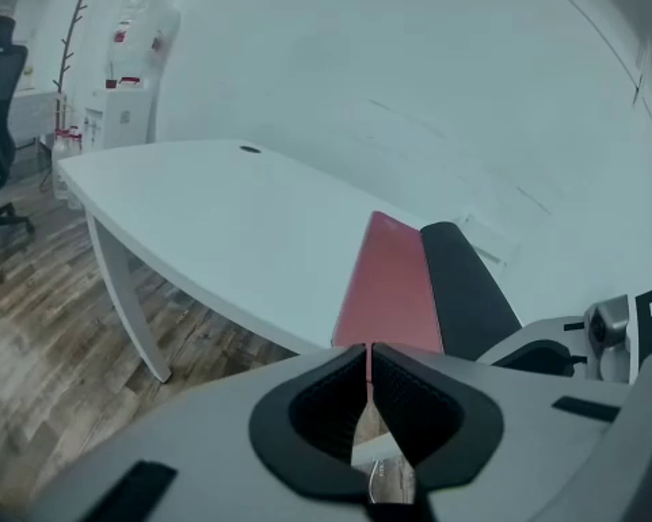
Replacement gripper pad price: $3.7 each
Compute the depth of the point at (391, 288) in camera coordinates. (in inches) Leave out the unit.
9.8
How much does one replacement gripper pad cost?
One replacement gripper pad costs $3.7.
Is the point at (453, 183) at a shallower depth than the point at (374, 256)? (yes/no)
No.
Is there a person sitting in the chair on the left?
No, nobody is there.
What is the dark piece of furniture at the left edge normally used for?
It looks like an office chair, which is normally used for sitting at a desk.
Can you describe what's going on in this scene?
A gripper is pointed toward a white table standing beside a pale wall, with a reddish flat piece and a black one just beyond its jaws. The floor has a wood-plank look. On the left are part of a dark office chair, a coat-rack-like stand and a white cabinet with some items on it.
